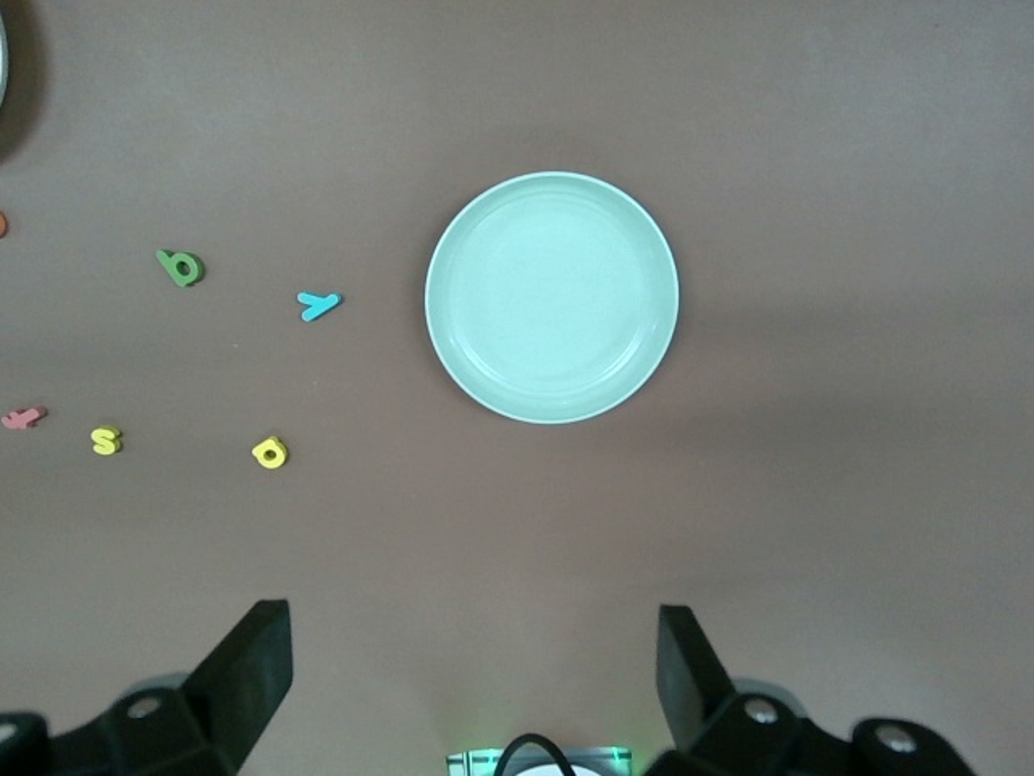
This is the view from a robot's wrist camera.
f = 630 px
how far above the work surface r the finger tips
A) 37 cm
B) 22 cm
A)
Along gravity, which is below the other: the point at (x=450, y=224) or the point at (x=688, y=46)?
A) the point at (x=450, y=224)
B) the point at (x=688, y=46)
B)
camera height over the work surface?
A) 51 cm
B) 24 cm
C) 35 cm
A)
